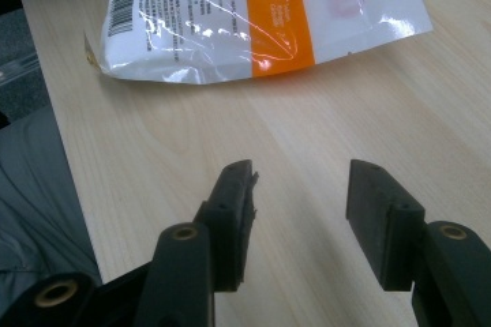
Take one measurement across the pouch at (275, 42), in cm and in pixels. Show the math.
Real size ≈ 16.6 cm
Edges: (102, 42), (388, 42)
Apparent size = 388 - 102 = 286 px
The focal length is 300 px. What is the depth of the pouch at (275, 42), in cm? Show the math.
Depth = focal length * real size / apparent size = 300 * 16.6 / 286 = 17.4 cm
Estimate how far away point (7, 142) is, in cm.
26.6
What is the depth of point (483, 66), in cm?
16.7
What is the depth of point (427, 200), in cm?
14.0
